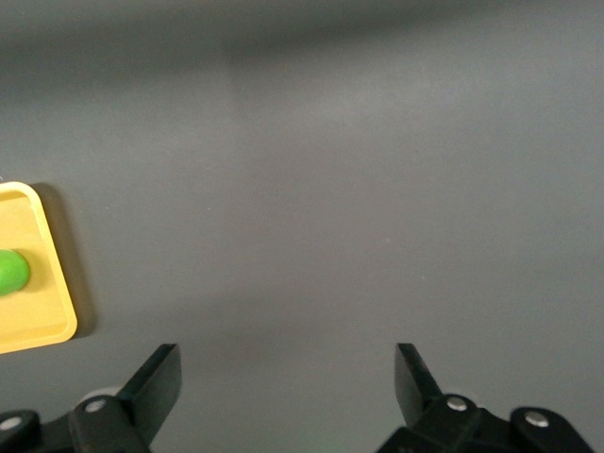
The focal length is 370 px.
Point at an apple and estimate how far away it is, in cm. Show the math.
Pixel: (10, 272)
Opposite edges: (15, 252), (15, 292)
Size in pixels = 292 − 252 = 40 px
Actual size ≈ 6.3 cm
Depth = focal length × actual size / size in pixels = 370 × 6.3 / 40 = 58.3 cm
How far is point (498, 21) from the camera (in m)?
0.54
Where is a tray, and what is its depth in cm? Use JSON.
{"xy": [43, 327], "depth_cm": 61.2}
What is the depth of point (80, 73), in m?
0.55
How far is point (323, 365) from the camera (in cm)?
62.3
